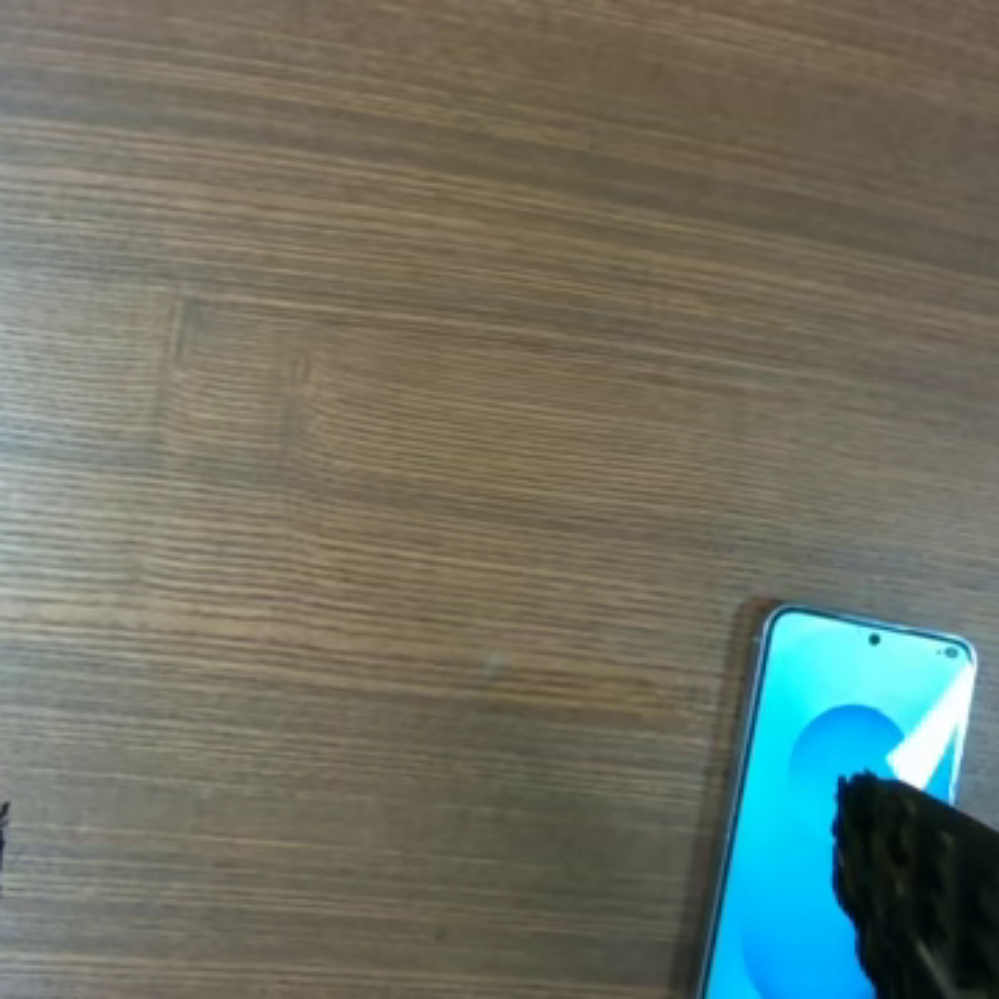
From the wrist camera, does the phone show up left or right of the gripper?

Right

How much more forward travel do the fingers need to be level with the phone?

151 mm

